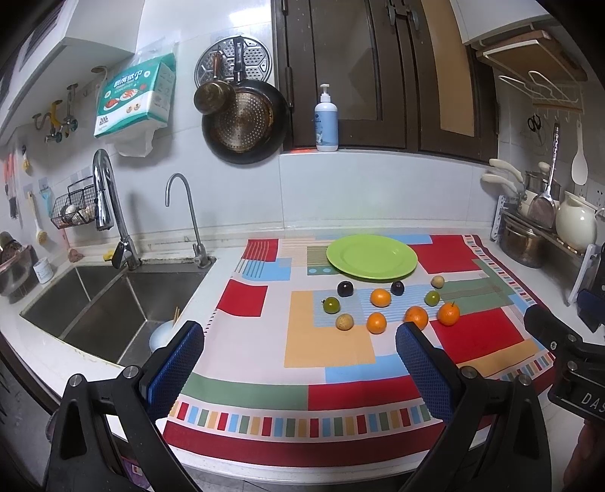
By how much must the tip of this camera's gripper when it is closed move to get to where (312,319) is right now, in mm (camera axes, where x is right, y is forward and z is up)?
(22, 241, -69)

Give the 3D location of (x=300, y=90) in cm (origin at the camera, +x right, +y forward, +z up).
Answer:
(0.1, 51.8, 45.5)

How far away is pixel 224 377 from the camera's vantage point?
270 mm

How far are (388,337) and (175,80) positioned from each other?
2.575ft

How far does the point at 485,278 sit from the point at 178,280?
0.80 metres

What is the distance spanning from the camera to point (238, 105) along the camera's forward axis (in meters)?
0.45

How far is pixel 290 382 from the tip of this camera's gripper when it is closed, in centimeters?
18.4

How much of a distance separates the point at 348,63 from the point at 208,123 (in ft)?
1.42

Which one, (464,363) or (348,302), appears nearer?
(464,363)

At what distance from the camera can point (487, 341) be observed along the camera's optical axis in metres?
0.27

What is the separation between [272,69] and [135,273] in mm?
687

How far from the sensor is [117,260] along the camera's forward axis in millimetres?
508

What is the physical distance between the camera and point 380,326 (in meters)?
0.32

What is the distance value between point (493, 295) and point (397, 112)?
0.54 metres

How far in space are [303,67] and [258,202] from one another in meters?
0.41

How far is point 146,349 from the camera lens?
0.54 metres

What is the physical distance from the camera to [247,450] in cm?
17.8

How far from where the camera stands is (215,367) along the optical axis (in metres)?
0.28

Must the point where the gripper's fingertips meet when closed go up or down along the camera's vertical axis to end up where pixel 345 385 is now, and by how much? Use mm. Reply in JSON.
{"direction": "down", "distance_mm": 126}

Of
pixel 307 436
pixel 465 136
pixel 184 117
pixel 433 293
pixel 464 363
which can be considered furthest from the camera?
pixel 465 136

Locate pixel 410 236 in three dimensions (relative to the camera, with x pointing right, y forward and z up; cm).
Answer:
(31.9, 61.2, 5.7)

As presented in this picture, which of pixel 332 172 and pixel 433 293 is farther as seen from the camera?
pixel 332 172

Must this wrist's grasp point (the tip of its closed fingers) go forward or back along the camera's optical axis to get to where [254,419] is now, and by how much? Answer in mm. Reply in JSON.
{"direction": "forward", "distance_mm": 85}

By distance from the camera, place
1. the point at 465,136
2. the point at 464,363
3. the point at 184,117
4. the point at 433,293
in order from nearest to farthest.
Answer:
the point at 464,363
the point at 433,293
the point at 184,117
the point at 465,136

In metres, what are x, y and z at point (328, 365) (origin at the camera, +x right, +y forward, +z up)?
(0.038, 0.287, -0.146)

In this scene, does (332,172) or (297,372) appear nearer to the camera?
(297,372)

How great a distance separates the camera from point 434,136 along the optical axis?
551mm
